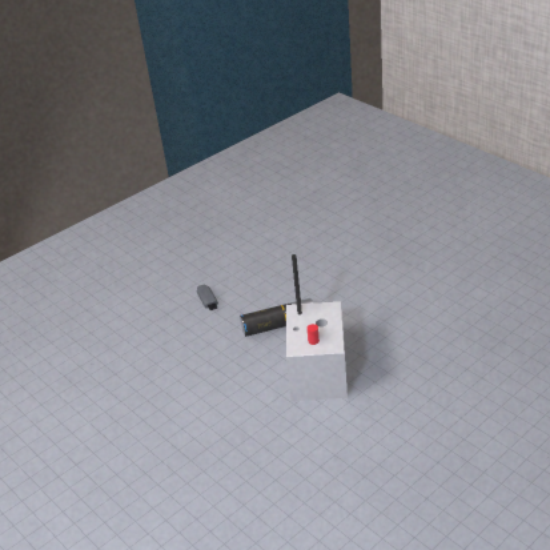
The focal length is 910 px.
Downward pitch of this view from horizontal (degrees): 37 degrees
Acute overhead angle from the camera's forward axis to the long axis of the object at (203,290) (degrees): 17 degrees
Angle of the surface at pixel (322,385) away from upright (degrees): 0 degrees
